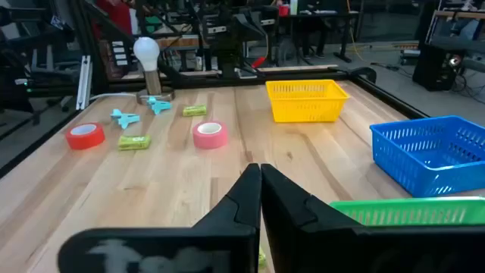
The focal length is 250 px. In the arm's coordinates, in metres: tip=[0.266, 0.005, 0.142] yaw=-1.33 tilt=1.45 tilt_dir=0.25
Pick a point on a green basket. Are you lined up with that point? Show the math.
Green basket: at (445, 211)
Going straight down, the gripper lands: below the picture
Gap right in the picture ≈ 0.174 m
Gap up in the picture ≈ 0.083 m
Picture right, in the arm's axes = (cos(yaw), sin(yaw)) = (cos(-1.33), sin(-1.33)) = (0.238, -0.971)
Picture up, in the arm's axes = (-sin(yaw), cos(yaw)) = (0.971, 0.238)
Move = gap right * picture right + gap up * picture up = 0.174 * (0.238, -0.971) + 0.083 * (0.971, 0.238) = (0.122, -0.149) m
Goal = tip + move = (0.266, 0.005) + (0.122, -0.149) = (0.388, -0.144) m
Length of the move = sqrt(0.122^2 + (-0.149)^2) = 0.193 m
Lined up (within 0.02 m)? 0.193 >= 0.02, so no
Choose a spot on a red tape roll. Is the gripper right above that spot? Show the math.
Red tape roll: at (85, 136)
Going straight down, the gripper lands: below the picture
Gap right in the picture ≈ -0.297 m
Gap up in the picture ≈ 0.292 m
Picture right, in the arm's axes = (cos(yaw), sin(yaw)) = (cos(-1.33), sin(-1.33)) = (0.238, -0.971)
Picture up, in the arm's axes = (-sin(yaw), cos(yaw)) = (0.971, 0.238)
Move = gap right * picture right + gap up * picture up = -0.297 * (0.238, -0.971) + 0.292 * (0.971, 0.238) = (0.213, 0.358) m
Goal = tip + move = (0.266, 0.005) + (0.213, 0.358) = (0.479, 0.363) m
Length of the move = sqrt(0.213^2 + 0.358^2) = 0.417 m
Lined up (within 0.02 m)? 0.417 >= 0.02, so no
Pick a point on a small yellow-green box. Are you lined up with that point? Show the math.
Small yellow-green box: at (129, 142)
Going straight down, the gripper lands: below the picture
Gap right in the picture ≈ -0.217 m
Gap up in the picture ≈ 0.285 m
Picture right, in the arm's axes = (cos(yaw), sin(yaw)) = (cos(-1.33), sin(-1.33)) = (0.238, -0.971)
Picture up, in the arm's axes = (-sin(yaw), cos(yaw)) = (0.971, 0.238)
Move = gap right * picture right + gap up * picture up = -0.217 * (0.238, -0.971) + 0.285 * (0.971, 0.238) = (0.225, 0.279) m
Goal = tip + move = (0.266, 0.005) + (0.225, 0.279) = (0.491, 0.284) m
Length of the move = sqrt(0.225^2 + 0.279^2) = 0.358 m
Lined up (within 0.02 m)? 0.358 >= 0.02, so no
